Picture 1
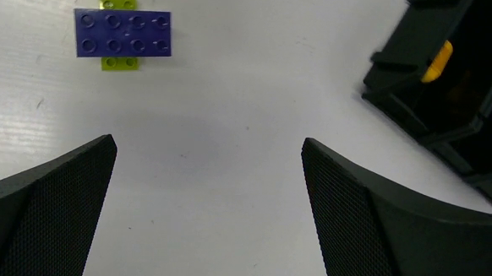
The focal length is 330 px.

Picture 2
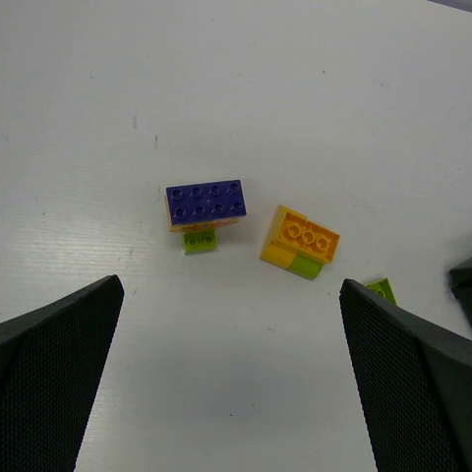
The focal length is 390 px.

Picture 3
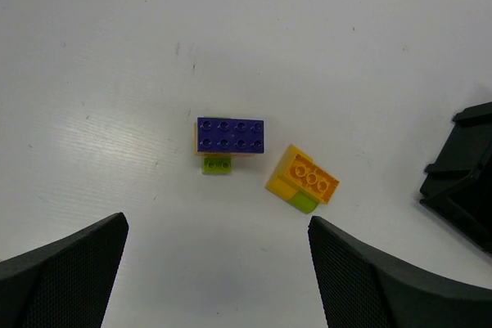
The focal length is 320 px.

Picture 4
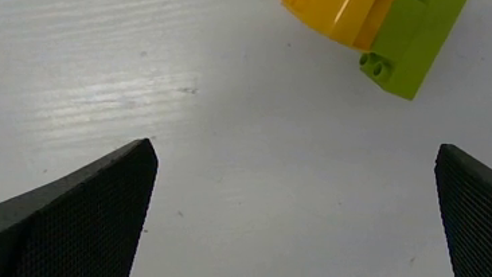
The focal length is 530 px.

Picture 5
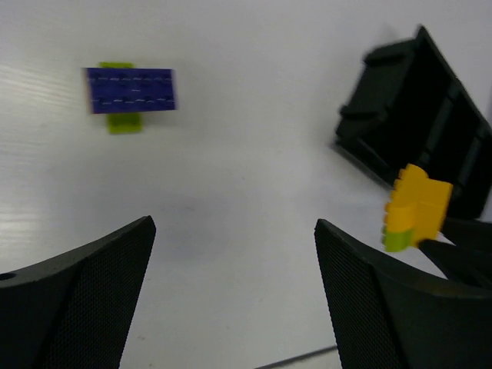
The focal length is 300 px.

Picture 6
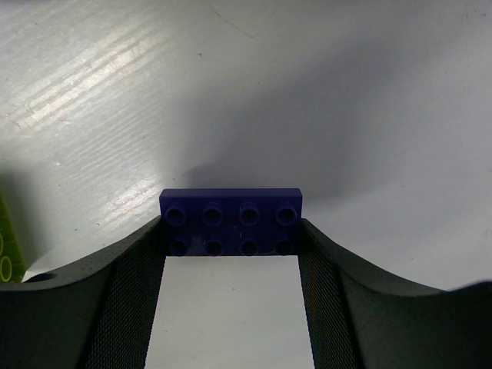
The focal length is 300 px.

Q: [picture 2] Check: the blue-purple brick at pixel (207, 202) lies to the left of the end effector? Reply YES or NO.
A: YES
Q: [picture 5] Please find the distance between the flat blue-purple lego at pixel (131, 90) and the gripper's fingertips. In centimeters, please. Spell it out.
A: Fourteen centimetres
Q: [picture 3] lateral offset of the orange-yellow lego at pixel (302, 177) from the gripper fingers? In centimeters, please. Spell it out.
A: Right: nine centimetres
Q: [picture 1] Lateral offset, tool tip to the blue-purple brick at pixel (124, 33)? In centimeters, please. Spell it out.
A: Left: six centimetres
